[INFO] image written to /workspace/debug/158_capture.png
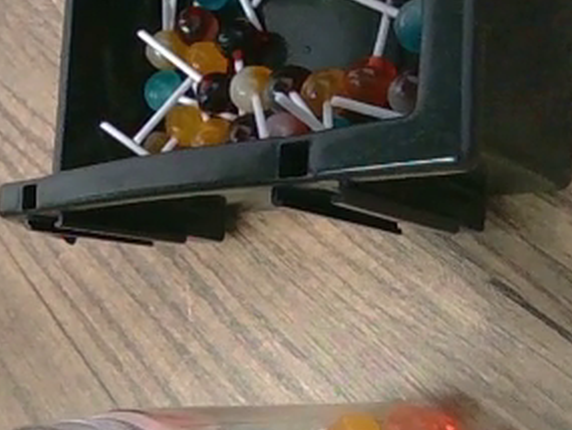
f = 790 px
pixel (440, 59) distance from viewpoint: 0.138 meters
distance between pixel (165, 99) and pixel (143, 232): 0.060 meters
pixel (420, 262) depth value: 0.223 meters
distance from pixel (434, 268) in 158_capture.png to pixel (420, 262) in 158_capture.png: 0.005 meters
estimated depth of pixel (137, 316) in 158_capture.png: 0.290 meters
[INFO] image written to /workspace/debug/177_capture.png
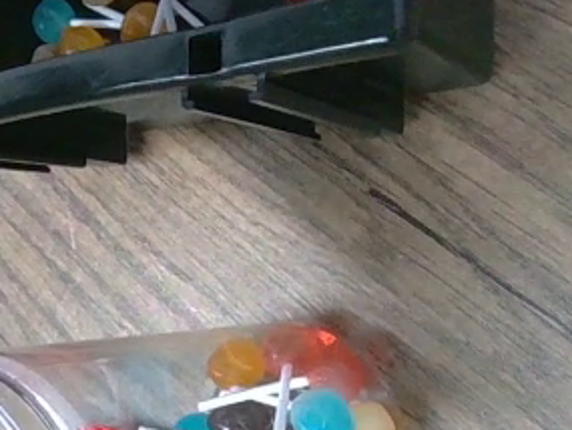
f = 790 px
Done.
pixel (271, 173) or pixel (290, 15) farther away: pixel (271, 173)
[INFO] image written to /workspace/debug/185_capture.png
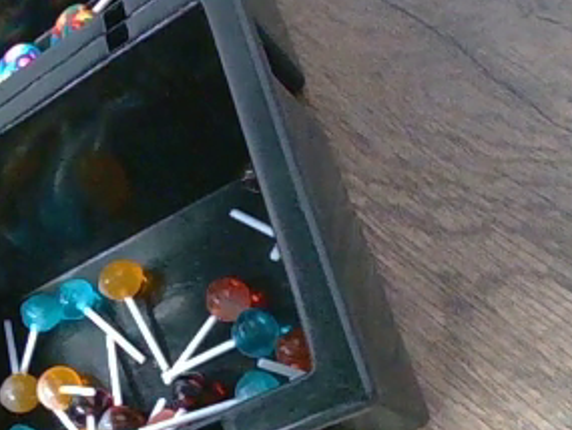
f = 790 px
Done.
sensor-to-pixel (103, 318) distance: 0.274 meters
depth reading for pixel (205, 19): 0.204 meters
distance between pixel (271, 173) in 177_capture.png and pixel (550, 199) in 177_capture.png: 0.073 meters
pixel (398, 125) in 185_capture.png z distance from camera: 0.255 meters
